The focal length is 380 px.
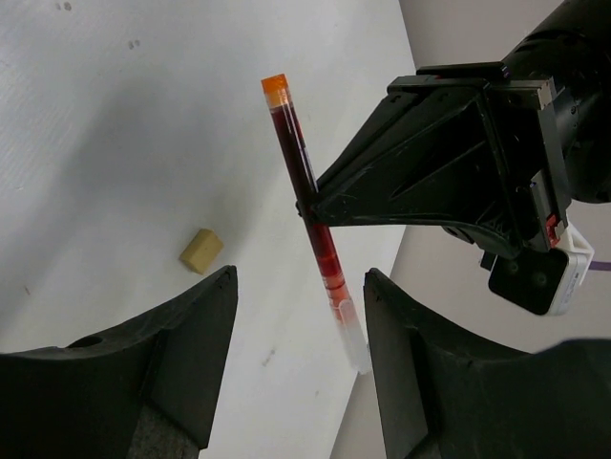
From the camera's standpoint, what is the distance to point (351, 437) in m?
0.658

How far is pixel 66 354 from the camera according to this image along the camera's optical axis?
64 millimetres

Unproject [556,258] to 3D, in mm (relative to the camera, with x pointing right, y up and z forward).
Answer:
(140, -18, 215)

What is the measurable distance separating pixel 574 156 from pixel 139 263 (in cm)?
29.5

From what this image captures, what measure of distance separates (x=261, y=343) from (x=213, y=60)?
28.8cm

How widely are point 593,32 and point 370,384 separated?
0.635 meters

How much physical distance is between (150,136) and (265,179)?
133 mm

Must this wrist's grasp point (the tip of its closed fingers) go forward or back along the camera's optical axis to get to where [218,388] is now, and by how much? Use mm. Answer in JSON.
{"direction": "back", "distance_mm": 27}

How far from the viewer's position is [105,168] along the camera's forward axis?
9.41 inches

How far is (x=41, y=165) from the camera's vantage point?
0.684 feet

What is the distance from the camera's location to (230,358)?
376mm

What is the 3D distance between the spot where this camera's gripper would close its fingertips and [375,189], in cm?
4.8

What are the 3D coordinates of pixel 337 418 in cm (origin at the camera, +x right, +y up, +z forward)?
(4.1, -33.0, 64.2)

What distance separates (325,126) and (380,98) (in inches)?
6.56

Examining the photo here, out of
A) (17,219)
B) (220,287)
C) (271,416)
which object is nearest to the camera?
(220,287)

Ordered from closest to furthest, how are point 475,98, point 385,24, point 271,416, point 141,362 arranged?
point 141,362 < point 475,98 < point 271,416 < point 385,24

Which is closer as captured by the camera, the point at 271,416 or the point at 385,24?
the point at 271,416

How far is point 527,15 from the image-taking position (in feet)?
1.892

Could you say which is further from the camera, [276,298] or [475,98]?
[276,298]

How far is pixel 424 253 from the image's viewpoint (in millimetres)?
758

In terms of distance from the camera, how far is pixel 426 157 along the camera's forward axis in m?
0.162

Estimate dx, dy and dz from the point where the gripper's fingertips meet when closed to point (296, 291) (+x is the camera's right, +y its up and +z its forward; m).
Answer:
(-0.016, -0.060, 0.310)

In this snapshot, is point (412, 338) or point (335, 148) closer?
point (412, 338)

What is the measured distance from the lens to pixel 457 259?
2.369 ft

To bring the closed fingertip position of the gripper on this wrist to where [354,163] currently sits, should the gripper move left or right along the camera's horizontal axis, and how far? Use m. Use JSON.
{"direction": "right", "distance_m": 0.023}

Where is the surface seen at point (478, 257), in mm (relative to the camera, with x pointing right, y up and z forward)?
(312, -59, 707)

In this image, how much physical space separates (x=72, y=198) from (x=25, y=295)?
6.1cm
